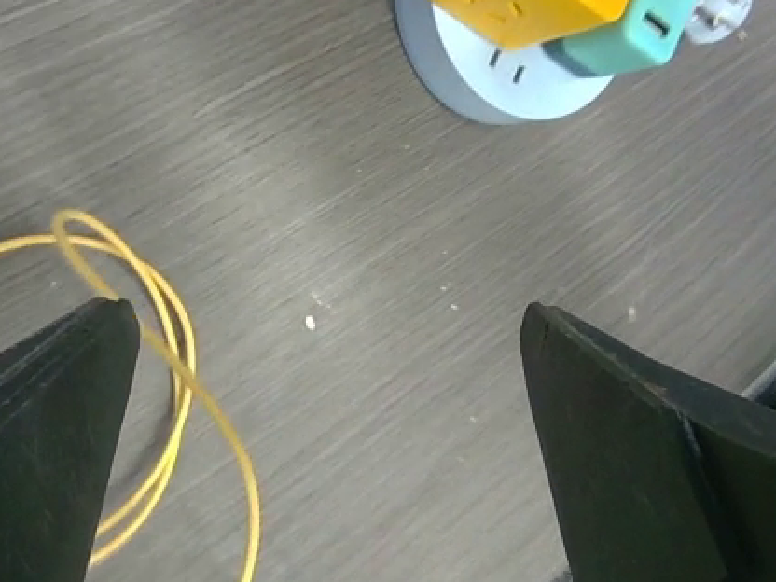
### With x growing to the right, is centre_x minus the plug at (724, 0)'s x greater than zero?
No.

### Hooking the plug at (724, 0) and towing it leftward across the picture would take it which way, toward the centre or away from the centre?
Toward the centre.

